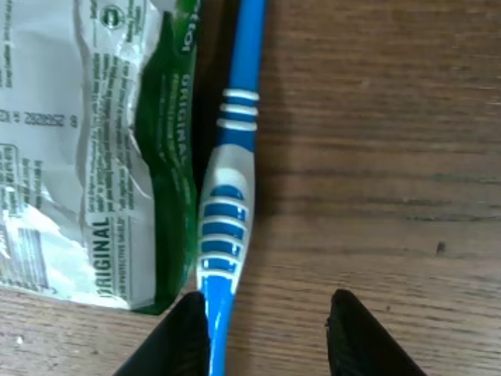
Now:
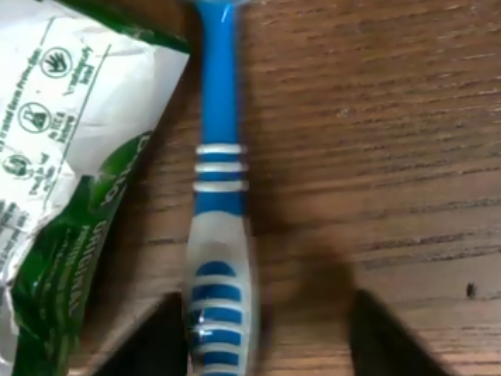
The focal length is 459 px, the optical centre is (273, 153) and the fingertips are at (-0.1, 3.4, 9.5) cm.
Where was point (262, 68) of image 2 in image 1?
[302, 35]
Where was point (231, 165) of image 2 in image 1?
[250, 109]
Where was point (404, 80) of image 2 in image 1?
[420, 66]
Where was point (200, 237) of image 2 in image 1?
[217, 164]
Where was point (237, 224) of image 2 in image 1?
[249, 158]
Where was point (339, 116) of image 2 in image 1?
[361, 86]
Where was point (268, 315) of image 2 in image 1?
[268, 241]
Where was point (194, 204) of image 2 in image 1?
[216, 137]
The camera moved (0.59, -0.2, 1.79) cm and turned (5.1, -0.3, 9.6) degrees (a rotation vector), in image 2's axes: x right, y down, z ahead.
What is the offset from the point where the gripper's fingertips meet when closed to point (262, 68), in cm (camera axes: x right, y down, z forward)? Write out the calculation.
Match in image 1: (302, 35)
Lens distortion: small
With the camera's turn undone = (302, 35) rotated by (-5.1, 0.3, -9.6) degrees = (287, 74)
Disparity in x = 287 - 262 = 25 px
Pixels from centre = 287 - 273 = 14 px
Depth = (focal length * move right - pixels from centre * move ahead) / disparity = (459 * 0.59 - 14 * 1.79) / 25 = (270.81 - 25.06) / 25 = 245.75 / 25 = 9.8 cm
Right of the camera = (x - centre x) * depth / focal length = (262 - 273) * 9.8 / 459 = -0.2 cm
Down from the camera = (y - centre y) * depth / focal length = (68 - 153) * 9.8 / 459 = -1.8 cm
Offset = (right, down, depth) - fingertips = (-0.2, -1.8, 9.8) - (-0.1, 3.4, 9.5) = (-0.1, -5.2, 0.3) cm
If I closed now, would that point be between the fingertips? no
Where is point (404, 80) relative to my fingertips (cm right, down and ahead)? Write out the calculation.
Match in image 1: (420, 66)
Lens distortion: small
With the camera's turn undone = (420, 66) rotated by (-5.1, 0.3, -9.6) degrees = (407, 84)
Disparity in y = 84 - 80 = 4 px, too small to triangulate
Depth by eye: about 9.0 cm
Right of the camera = (x - centre x) * depth / focal length = (404 - 273) * 9.0 / 459 = 2.6 cm
Down from the camera = (y - centre y) * depth / focal length = (80 - 153) * 9.0 / 459 = -1.4 cm
Offset = (right, down, depth) - fingertips = (2.6, -1.4, 9.0) - (-0.1, 3.4, 9.5) = (2.7, -4.8, -0.5) cm
If I closed now, would that point be between the fingertips? no
